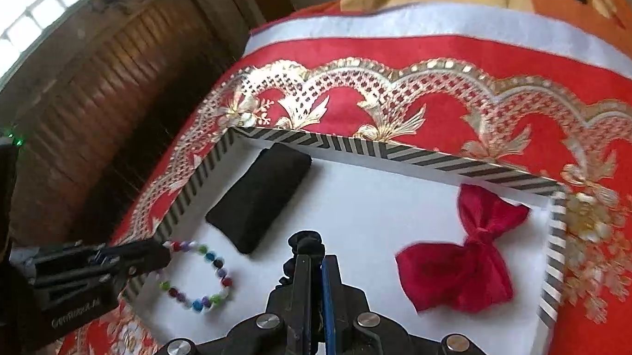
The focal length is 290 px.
the black pouch at (260, 198) width ... 0.05 m.
length estimate for the black pouch at (260, 198) ... 0.10 m.
nearer to lens (the white tray at (552, 234) / the red cloth at (446, 82)) ... The white tray.
